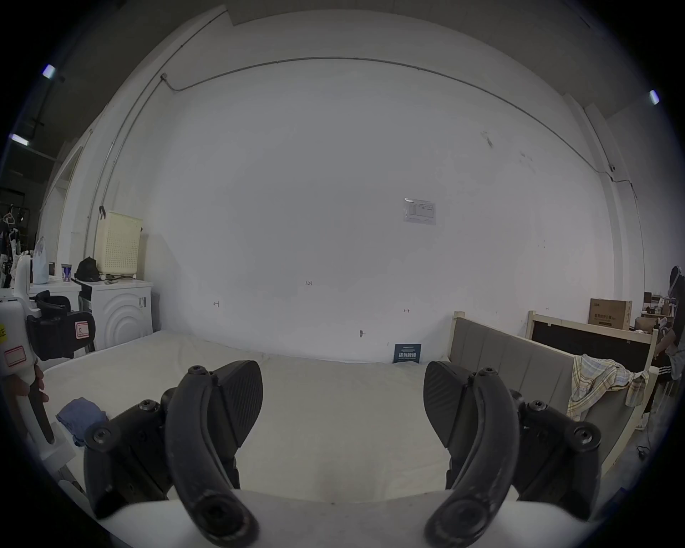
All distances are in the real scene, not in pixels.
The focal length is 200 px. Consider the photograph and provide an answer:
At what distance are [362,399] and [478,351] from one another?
2.003 ft

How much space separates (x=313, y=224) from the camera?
121.7 centimetres

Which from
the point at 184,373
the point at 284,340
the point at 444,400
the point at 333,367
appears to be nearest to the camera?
the point at 444,400

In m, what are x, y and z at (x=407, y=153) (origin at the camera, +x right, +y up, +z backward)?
(0.457, 0.850, -1.225)

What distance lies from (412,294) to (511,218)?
110.0 cm

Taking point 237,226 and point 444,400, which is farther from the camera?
point 237,226

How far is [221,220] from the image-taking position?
1.217 m

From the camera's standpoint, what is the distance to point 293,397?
0.706 metres

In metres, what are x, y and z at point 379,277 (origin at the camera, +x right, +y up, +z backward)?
(0.225, -0.016, -1.211)

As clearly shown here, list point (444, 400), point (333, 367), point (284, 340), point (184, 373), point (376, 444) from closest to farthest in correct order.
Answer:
point (444, 400), point (376, 444), point (184, 373), point (333, 367), point (284, 340)

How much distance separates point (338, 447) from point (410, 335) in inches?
34.33

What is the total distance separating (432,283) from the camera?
3.972 feet

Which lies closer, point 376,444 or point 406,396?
point 376,444

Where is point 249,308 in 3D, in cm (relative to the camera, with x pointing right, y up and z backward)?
(-59.5, -21.9, -120.2)

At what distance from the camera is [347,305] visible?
1205 millimetres

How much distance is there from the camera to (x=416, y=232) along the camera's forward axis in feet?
3.995

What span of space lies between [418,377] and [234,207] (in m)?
1.550

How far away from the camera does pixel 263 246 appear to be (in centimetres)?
121.4

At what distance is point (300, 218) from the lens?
121.7cm

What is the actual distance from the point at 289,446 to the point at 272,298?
0.887 m

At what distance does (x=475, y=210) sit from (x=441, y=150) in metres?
0.525

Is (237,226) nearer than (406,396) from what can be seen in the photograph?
No

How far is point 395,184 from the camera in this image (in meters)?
1.222
